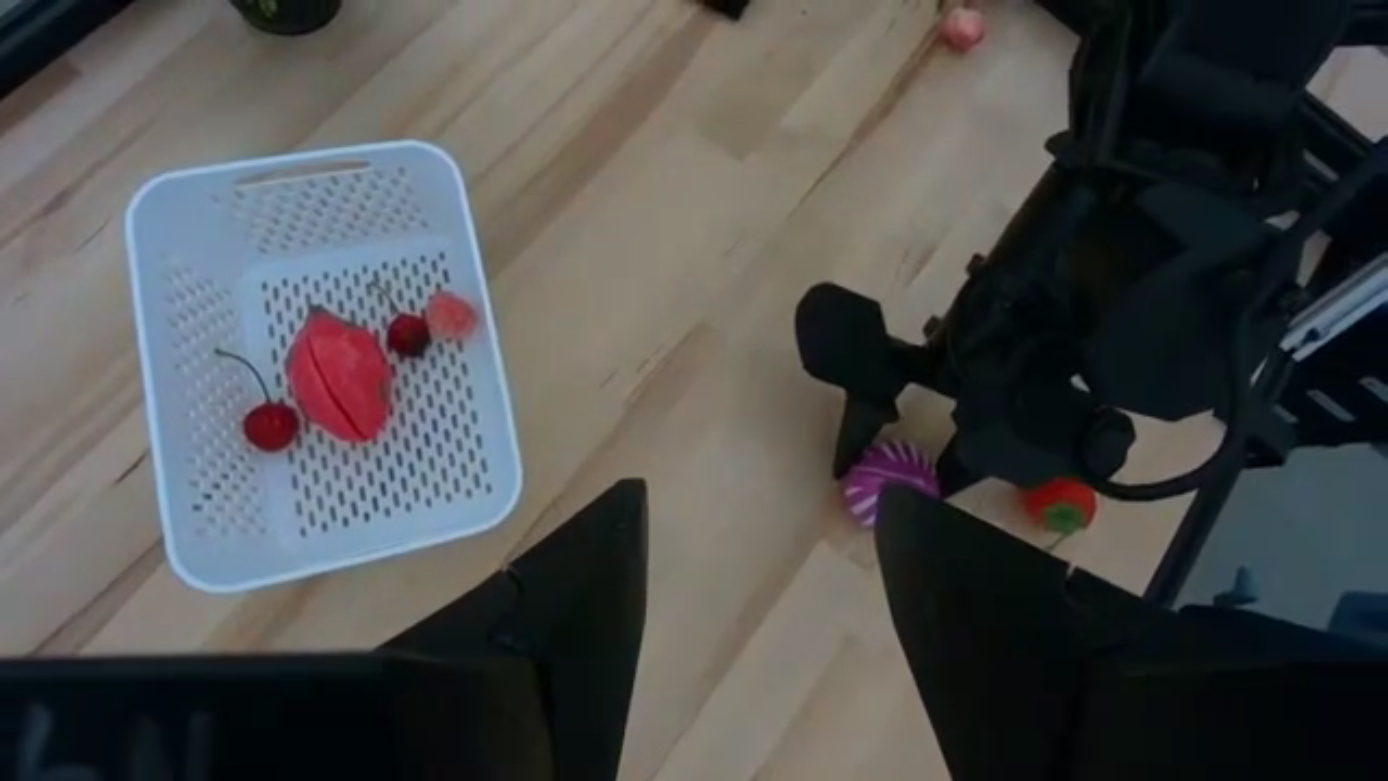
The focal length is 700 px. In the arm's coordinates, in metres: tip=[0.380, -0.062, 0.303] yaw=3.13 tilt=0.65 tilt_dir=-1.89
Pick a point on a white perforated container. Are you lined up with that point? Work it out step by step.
White perforated container: pixel (445, 456)
Where the gripper would land if lowered vertically: (598, 571)
Offset right in the image: about -0.088 m
Offset up in the image: about 0.062 m
Image right, in the arm's axes = (cos(yaw), sin(yaw)) = (cos(3.13), sin(3.13)) = (-1.000, 0.012)
Image up, in the arm's axes = (-sin(yaw), cos(yaw)) = (-0.012, -1.000)
Move = offset right * image right + offset up * image up = -0.088 * (-1.000, 0.012) + 0.062 * (-0.012, -1.000) = (0.087, -0.063) m
New position = tip + move = (0.380, -0.062) + (0.087, -0.063) = (0.467, -0.125) m
Length of the move = sqrt(0.087^2 + (-0.063)^2) = 0.107 m
Lined up (within 0.02 m)? 0.107 >= 0.02, so no
